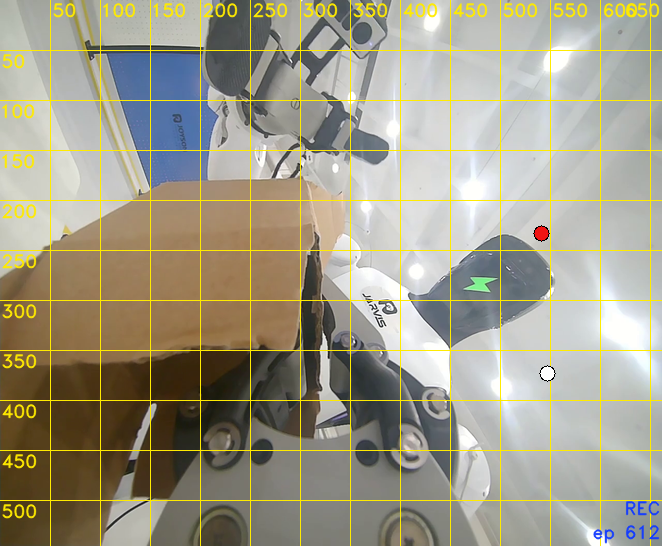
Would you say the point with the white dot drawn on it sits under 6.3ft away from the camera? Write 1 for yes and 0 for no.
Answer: 0
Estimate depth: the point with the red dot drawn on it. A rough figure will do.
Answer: Relative to the camera, the point with the red dot drawn on it sits at a depth of 9ft.
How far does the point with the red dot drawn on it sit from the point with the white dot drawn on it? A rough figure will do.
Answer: The point with the white dot drawn on it and the point with the red dot drawn on it are 5ft apart.
